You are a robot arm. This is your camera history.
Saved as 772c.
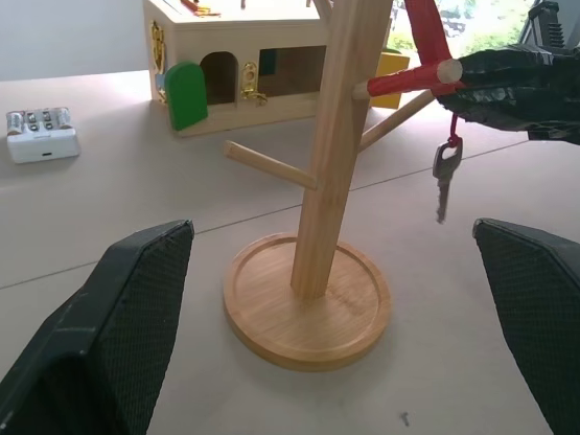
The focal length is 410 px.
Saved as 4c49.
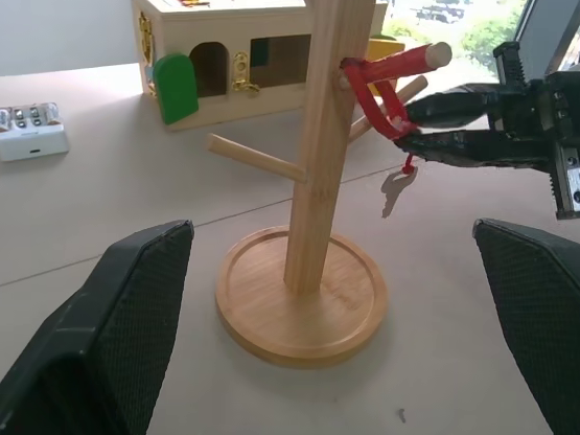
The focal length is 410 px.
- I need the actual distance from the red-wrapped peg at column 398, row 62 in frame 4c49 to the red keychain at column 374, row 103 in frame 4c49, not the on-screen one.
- 2.7 centimetres
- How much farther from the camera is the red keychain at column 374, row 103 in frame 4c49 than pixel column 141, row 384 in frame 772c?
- 13.2 centimetres
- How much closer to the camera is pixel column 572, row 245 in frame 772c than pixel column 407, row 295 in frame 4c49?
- 23.1 centimetres
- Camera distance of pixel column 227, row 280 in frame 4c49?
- 29.1 centimetres
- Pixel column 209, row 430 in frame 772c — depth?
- 21.8 centimetres
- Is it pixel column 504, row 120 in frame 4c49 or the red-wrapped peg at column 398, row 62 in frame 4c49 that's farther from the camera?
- pixel column 504, row 120 in frame 4c49
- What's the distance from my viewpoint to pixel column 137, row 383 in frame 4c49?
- 7.0 centimetres
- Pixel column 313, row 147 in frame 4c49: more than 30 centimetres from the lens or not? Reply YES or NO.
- NO
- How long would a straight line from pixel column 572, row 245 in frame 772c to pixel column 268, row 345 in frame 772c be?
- 20.8 centimetres
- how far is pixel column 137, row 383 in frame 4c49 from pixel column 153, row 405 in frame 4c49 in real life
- 0.9 centimetres
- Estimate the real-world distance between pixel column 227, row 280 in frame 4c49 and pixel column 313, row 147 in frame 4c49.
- 12.0 centimetres
